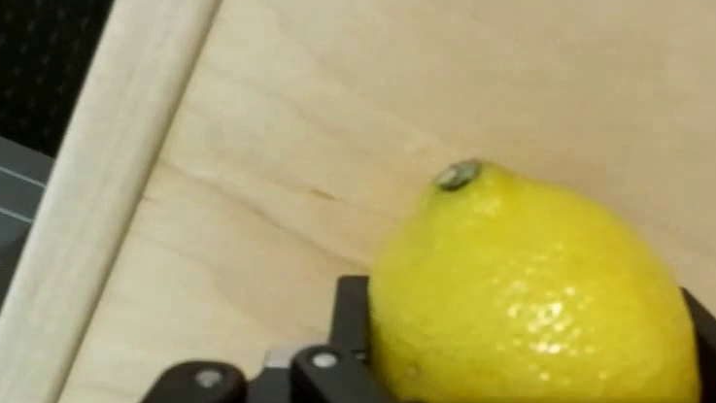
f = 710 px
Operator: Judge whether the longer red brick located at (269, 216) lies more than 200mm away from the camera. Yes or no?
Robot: I can't see the longer red brick here.
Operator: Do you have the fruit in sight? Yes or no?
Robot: yes
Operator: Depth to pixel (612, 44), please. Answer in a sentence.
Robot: From the viewpoint of this photo, pixel (612, 44) is 165mm away.
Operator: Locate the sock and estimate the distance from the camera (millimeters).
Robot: I'd need a view that shows the sock, and this one doesn't.
